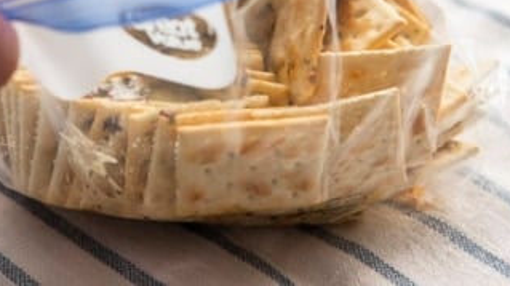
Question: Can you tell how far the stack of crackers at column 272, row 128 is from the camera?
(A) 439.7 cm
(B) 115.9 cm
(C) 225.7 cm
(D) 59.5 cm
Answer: D

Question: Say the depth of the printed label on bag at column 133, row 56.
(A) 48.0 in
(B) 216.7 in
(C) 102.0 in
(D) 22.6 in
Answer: D

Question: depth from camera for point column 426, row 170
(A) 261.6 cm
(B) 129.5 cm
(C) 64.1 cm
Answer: C

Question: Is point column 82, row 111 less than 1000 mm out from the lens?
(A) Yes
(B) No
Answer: A

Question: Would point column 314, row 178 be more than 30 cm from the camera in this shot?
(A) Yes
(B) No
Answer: A

